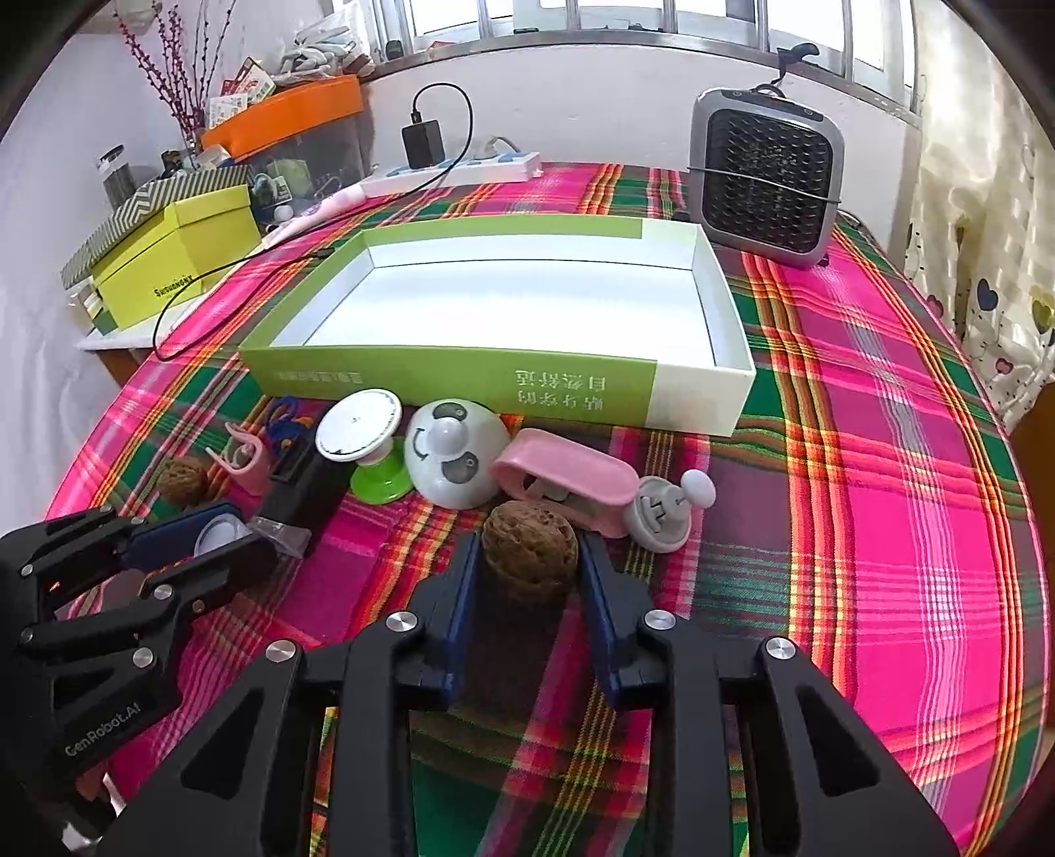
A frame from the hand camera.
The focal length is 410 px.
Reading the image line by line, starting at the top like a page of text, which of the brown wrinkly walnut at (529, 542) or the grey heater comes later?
The brown wrinkly walnut.

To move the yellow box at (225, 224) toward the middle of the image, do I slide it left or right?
Right.

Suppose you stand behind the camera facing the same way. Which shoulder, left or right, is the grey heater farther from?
Left.

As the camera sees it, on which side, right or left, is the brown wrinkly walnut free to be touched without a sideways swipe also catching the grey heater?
Left.

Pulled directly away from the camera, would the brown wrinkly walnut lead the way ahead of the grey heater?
No.

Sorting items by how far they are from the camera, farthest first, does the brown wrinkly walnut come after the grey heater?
Yes.

